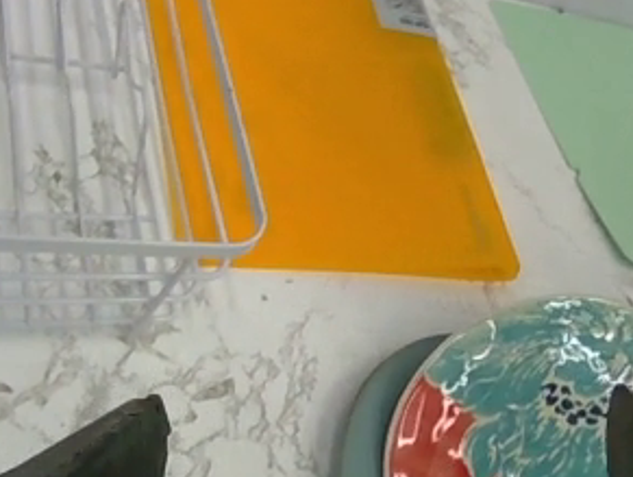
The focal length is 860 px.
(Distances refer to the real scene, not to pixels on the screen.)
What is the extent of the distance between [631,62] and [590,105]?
12.2 centimetres

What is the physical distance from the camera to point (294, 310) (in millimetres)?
515

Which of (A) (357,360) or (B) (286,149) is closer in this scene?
(A) (357,360)

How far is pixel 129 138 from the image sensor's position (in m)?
0.54

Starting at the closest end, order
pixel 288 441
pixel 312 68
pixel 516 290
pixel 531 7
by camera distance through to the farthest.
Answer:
pixel 288 441
pixel 516 290
pixel 312 68
pixel 531 7

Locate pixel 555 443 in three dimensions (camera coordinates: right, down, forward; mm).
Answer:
(137, 117, 470)

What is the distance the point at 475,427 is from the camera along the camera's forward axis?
47.1 cm

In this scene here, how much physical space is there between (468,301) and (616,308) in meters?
0.12

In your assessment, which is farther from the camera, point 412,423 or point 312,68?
point 312,68

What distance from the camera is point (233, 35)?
63.0 cm

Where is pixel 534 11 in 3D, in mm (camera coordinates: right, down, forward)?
(215, -222, 842)

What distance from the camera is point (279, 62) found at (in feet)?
2.08

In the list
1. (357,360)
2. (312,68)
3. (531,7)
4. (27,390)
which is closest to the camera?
(27,390)

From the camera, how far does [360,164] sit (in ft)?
1.98

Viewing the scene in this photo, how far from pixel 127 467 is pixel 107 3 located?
521 mm

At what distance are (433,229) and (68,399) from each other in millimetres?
277

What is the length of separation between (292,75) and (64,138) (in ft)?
0.60

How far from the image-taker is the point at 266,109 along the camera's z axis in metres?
0.60

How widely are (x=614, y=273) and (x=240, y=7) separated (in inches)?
13.85

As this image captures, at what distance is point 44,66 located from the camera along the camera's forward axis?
54.5cm

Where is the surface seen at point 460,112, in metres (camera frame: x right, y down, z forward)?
(0.114, -0.099, 0.678)

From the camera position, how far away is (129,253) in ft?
1.22
